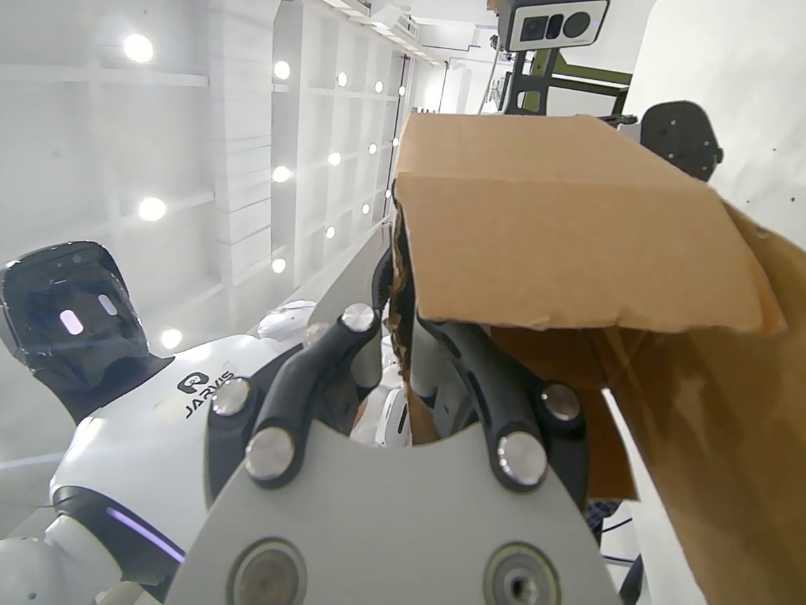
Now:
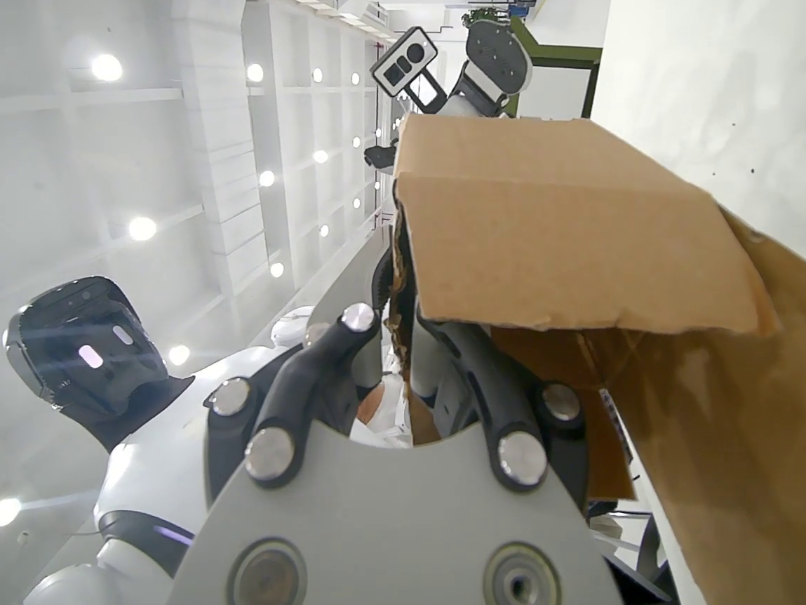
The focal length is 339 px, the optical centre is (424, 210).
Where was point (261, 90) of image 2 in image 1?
[285, 88]
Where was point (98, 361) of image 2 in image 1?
[78, 328]
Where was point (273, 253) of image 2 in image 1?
[277, 249]
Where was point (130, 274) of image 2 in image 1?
[133, 253]
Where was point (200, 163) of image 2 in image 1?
[217, 151]
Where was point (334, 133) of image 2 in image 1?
[352, 138]
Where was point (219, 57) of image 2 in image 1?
[249, 51]
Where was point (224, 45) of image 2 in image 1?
[255, 40]
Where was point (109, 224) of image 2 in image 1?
[120, 201]
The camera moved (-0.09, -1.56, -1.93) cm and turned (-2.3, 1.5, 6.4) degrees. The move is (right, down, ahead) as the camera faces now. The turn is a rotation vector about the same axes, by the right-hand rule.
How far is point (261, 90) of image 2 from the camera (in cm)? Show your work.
In image 1: (285, 88)
Lens distortion: small
With the camera's turn undone = (285, 88) rotated by (2.3, -1.5, -6.4) degrees = (258, 88)
Disparity in x = 258 - 261 = -3 px, too small to triangulate
Depth ≈ 387.6 cm
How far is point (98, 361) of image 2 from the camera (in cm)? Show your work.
In image 1: (78, 328)
Lens distortion: too large to triangulate
Depth ≈ 41.9 cm
